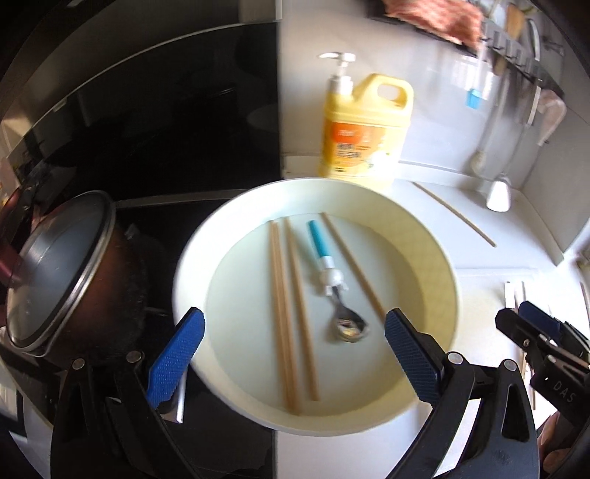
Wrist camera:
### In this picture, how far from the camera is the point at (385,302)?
243 mm

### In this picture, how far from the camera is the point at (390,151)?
328 mm

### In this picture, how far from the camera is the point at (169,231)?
345 mm

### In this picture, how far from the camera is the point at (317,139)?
400 mm

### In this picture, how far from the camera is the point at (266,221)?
316 mm

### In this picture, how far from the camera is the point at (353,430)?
116 mm

